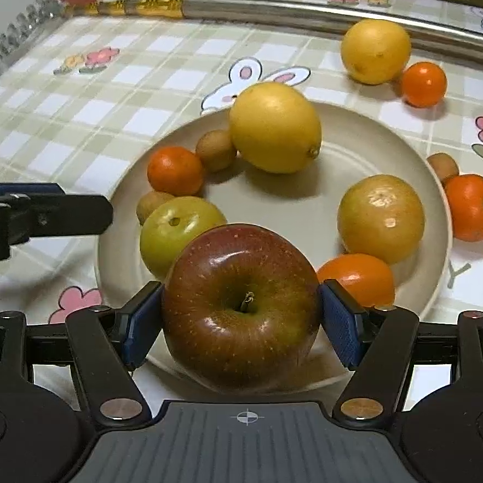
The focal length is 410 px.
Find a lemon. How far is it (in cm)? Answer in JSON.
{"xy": [275, 128], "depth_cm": 23.0}
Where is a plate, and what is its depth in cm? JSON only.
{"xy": [435, 190], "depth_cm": 21.0}
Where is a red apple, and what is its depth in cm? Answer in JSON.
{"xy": [241, 304], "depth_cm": 12.6}
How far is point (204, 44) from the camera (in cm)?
41.0
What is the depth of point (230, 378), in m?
0.113
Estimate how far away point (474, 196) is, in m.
0.197
